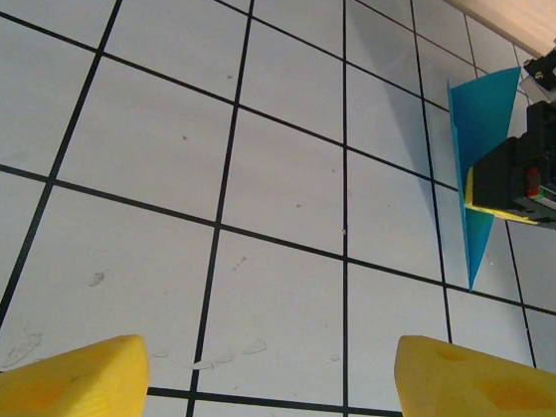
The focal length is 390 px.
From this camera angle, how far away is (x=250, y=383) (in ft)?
0.737

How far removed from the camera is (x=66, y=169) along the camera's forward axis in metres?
0.220

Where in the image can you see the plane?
(480, 149)

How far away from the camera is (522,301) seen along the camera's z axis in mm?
370

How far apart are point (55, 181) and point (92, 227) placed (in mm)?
33

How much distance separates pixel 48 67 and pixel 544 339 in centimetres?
45.6

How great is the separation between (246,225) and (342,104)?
6.32 inches

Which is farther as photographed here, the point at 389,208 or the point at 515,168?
the point at 389,208

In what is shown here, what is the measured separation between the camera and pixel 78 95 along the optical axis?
24.0 centimetres

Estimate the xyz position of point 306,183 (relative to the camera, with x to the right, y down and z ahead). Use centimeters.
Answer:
(2.2, -1.9, 30.0)

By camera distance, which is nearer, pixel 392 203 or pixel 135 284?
pixel 135 284

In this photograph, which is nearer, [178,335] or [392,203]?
[178,335]

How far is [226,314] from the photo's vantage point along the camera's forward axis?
0.233 meters

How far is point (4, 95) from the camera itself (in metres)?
0.219

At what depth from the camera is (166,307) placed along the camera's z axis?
0.716ft

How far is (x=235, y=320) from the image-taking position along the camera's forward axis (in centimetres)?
23.4

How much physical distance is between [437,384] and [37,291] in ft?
0.627

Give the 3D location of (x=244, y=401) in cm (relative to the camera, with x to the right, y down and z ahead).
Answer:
(-1.9, 10.9, 21.9)
